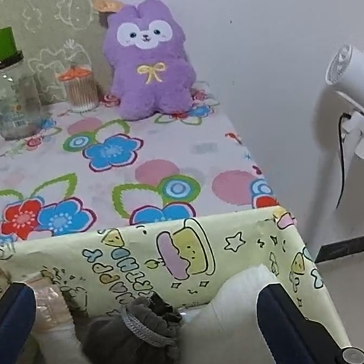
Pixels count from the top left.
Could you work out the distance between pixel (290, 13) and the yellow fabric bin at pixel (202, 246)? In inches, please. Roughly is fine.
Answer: From pixel (290, 13) to the yellow fabric bin at pixel (202, 246) it is 24 inches.
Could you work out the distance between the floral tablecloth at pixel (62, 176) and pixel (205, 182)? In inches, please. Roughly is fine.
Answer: From the floral tablecloth at pixel (62, 176) to pixel (205, 182) it is 7 inches.
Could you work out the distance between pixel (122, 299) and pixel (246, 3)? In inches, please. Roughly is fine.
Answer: From pixel (122, 299) to pixel (246, 3) it is 23 inches.
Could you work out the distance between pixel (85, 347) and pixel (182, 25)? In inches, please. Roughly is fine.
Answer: From pixel (85, 347) to pixel (182, 25) it is 23 inches.
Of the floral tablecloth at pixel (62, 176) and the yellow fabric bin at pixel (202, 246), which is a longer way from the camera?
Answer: Given the floral tablecloth at pixel (62, 176) and the yellow fabric bin at pixel (202, 246), the farther one from the lens is the floral tablecloth.
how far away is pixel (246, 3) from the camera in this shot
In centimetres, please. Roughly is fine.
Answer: Along the camera's viewing axis, pixel (246, 3) is 58 centimetres out.
